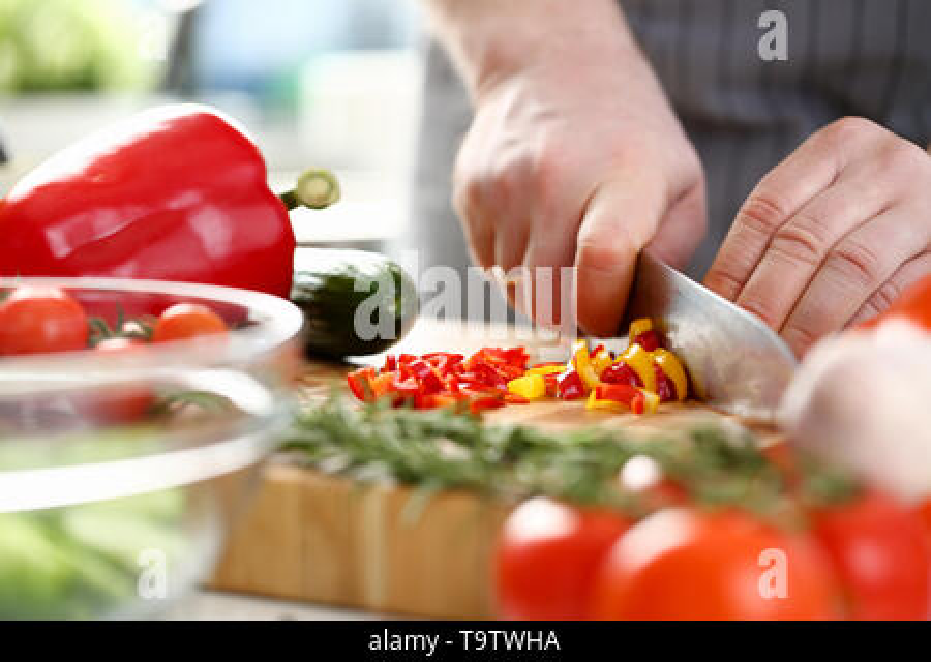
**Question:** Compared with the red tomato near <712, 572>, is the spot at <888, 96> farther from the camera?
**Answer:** yep

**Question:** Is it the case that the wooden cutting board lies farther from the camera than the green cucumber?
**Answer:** nope

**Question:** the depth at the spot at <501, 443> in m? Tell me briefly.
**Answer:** Approximately 0.696 m.

